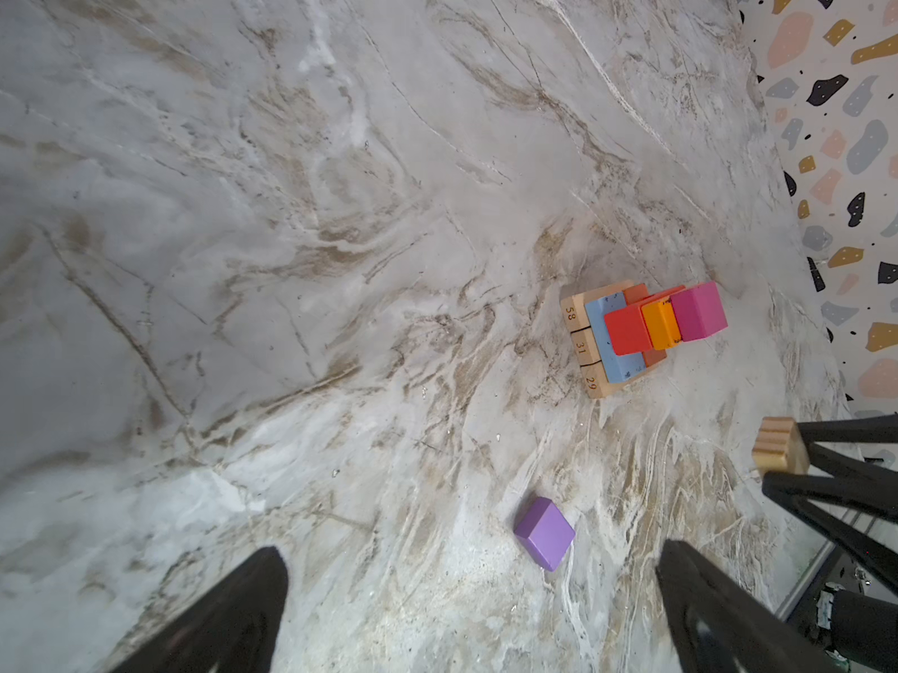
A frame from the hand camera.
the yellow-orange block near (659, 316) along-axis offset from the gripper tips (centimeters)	16.4
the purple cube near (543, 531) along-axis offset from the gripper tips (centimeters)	10.8
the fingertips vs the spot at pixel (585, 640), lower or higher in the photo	higher
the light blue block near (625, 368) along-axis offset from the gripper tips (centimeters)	18.5
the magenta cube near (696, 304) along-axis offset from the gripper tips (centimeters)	15.7
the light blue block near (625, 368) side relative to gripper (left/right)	right
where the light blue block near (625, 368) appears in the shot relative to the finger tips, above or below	above
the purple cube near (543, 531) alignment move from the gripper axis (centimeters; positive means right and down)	[4.4, 11.8]
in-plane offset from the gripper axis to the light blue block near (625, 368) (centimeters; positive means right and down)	[11.2, 5.0]
